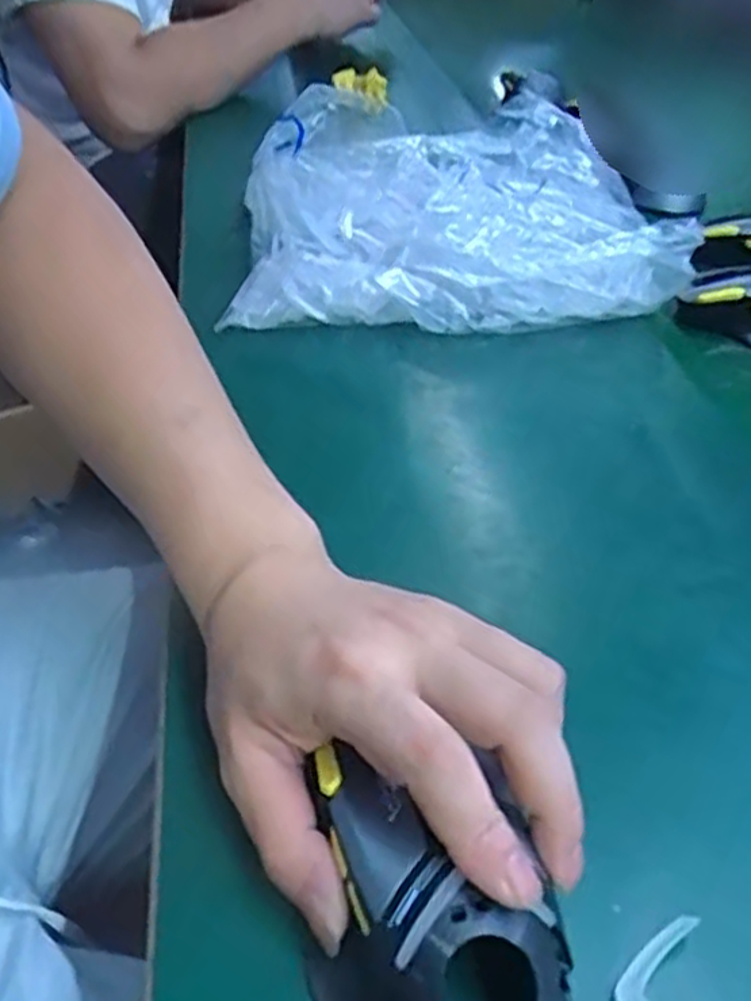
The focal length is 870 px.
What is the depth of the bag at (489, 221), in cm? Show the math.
Endpoints: (249, 227), (702, 227)
Real size ≈ 33.3 cm
Size in the image = 702 - 249 = 453 px
Distance = focal length * real size / size in the image = 870 * 33.3 / 453 = 64.0 cm
